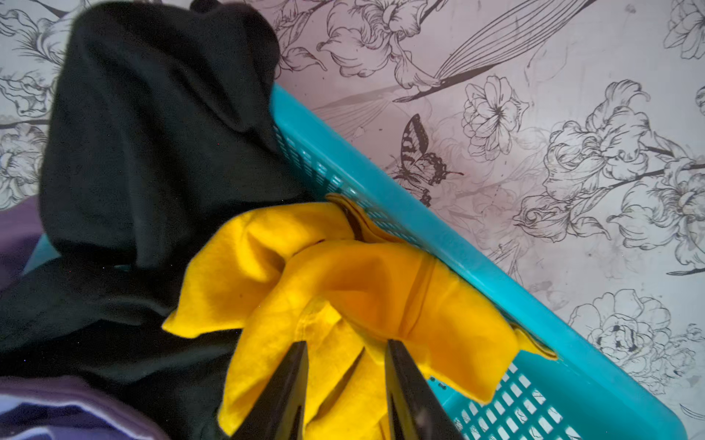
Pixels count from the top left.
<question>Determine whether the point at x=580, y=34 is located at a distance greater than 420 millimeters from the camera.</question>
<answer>No</answer>
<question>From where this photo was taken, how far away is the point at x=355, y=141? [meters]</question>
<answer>0.215</answer>
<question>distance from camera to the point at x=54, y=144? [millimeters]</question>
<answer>104</answer>
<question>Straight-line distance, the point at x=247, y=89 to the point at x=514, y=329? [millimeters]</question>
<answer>177</answer>
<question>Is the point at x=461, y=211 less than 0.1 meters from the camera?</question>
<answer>No</answer>
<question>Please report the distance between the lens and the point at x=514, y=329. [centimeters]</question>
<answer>14.0</answer>
